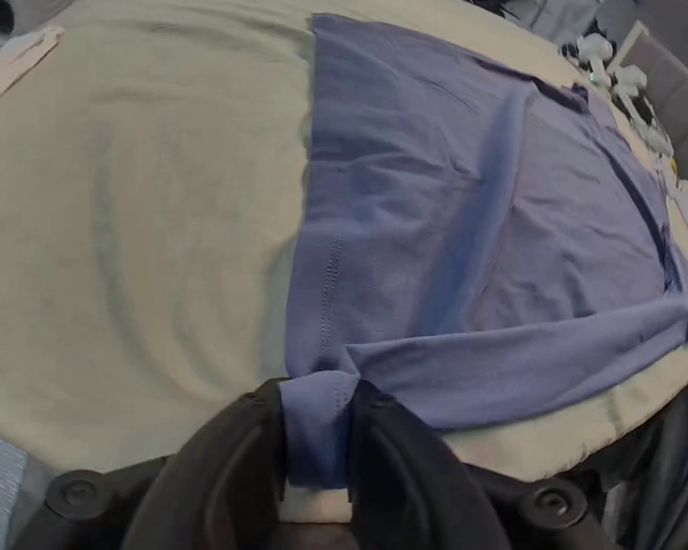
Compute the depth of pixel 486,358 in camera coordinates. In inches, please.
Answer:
About 5.5 in.
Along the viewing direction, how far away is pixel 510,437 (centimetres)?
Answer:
Approximately 13.5 cm.
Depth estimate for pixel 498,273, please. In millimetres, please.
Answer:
Estimated at 165 mm.
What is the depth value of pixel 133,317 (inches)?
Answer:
Roughly 4.3 in from the viewpoint.
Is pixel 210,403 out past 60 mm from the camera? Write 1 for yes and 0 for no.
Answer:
1
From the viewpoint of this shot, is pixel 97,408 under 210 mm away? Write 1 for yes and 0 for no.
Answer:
1
